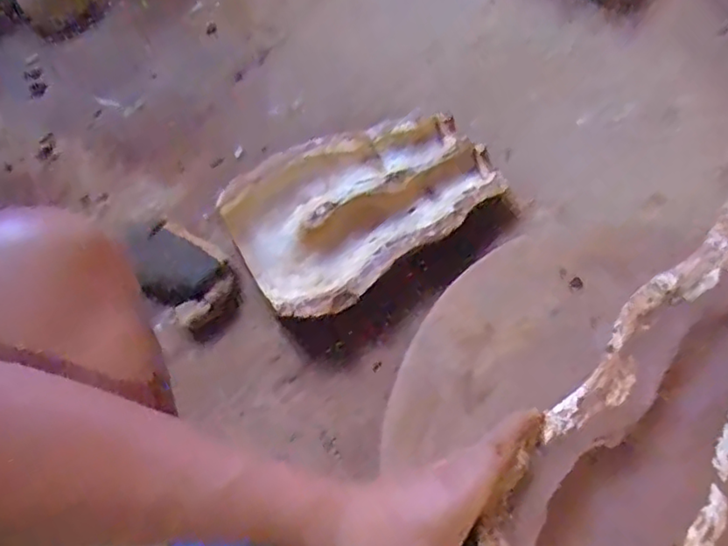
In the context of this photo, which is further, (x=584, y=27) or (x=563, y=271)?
(x=584, y=27)

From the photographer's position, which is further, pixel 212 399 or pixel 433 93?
pixel 433 93

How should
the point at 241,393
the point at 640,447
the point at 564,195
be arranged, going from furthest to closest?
the point at 564,195 > the point at 241,393 > the point at 640,447

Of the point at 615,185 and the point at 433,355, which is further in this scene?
the point at 615,185

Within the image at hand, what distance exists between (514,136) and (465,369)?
55.8cm

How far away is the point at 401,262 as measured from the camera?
2.497 ft

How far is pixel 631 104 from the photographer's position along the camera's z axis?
0.954m

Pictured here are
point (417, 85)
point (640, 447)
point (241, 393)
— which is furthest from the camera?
point (417, 85)

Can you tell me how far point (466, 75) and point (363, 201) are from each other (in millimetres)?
317

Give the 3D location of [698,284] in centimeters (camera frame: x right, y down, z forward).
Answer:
(24.4, 0.9, 45.5)

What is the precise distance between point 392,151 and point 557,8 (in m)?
0.415

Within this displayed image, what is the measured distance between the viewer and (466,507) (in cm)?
37.4

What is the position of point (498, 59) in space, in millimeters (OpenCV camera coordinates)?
(211, -336, 982)

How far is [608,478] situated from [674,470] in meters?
0.046

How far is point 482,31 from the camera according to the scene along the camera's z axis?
99.0 cm

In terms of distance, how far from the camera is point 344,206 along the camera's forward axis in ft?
2.609

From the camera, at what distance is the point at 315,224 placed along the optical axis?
794mm

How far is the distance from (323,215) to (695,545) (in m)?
0.540

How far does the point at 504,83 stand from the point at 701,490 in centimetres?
71.5

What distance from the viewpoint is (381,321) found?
76.4cm

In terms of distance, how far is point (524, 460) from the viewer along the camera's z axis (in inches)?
15.66

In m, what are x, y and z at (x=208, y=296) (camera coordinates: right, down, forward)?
(-0.198, 0.030, 0.795)

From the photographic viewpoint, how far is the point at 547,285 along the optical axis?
0.507m
